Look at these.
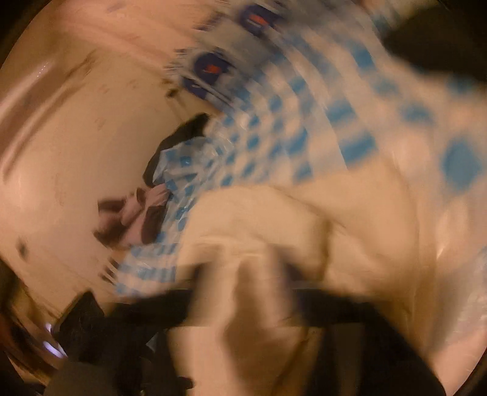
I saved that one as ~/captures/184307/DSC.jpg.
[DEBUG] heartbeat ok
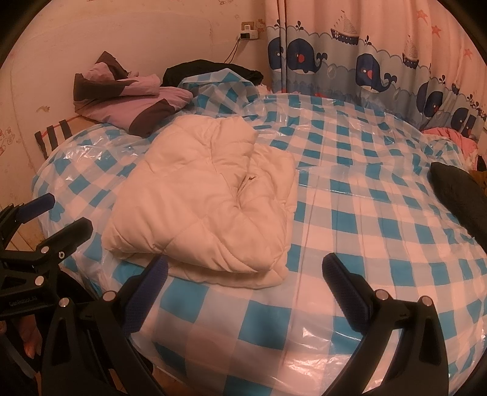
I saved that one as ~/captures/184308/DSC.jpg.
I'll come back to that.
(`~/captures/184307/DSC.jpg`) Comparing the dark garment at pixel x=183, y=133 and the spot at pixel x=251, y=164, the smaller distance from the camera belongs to the spot at pixel x=251, y=164.
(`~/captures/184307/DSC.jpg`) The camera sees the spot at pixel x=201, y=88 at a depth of 0.90 metres.
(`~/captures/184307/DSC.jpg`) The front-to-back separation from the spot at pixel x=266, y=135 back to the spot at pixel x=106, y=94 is 0.44 metres.
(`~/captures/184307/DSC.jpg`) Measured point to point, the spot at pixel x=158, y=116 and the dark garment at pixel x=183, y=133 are 0.59 metres apart.
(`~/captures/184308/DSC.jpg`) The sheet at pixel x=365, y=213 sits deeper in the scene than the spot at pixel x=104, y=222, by 0.05 metres.
